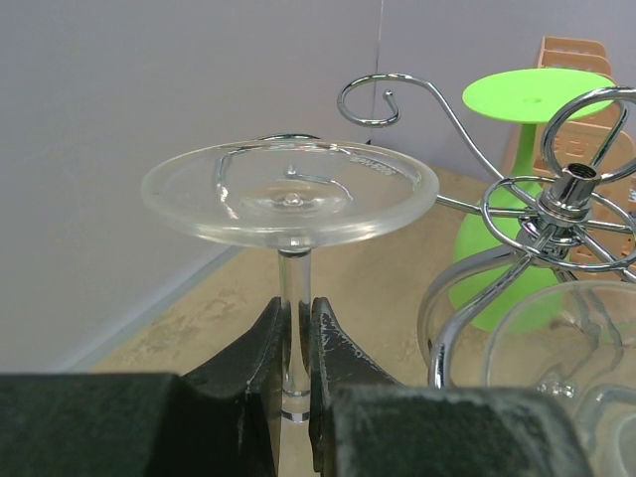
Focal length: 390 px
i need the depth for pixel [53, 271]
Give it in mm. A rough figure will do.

412 mm

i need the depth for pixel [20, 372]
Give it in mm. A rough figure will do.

423 mm

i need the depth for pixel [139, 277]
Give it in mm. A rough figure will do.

511 mm

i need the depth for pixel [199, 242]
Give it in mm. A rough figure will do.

579 mm

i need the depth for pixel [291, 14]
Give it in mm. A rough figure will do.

560 mm

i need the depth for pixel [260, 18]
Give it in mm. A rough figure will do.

517 mm

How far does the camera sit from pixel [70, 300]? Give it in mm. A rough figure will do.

441 mm

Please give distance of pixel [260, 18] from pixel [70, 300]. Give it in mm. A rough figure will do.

430 mm

